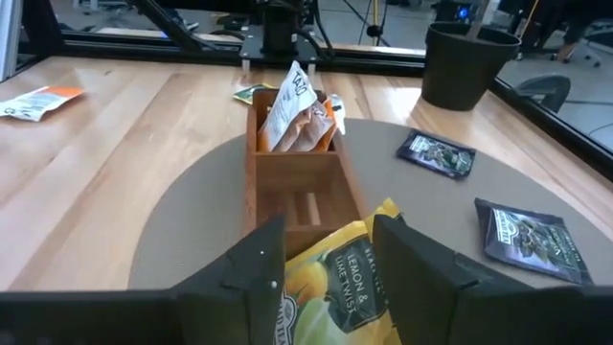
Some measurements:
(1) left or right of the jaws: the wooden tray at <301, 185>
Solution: left
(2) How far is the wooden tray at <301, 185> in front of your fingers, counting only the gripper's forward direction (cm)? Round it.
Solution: around 14cm
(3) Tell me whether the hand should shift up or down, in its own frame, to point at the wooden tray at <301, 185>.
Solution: down
